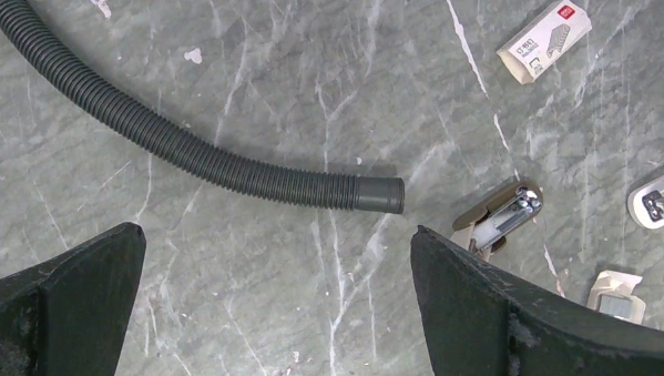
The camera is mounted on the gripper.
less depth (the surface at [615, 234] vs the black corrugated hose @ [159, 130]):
The black corrugated hose @ [159, 130]
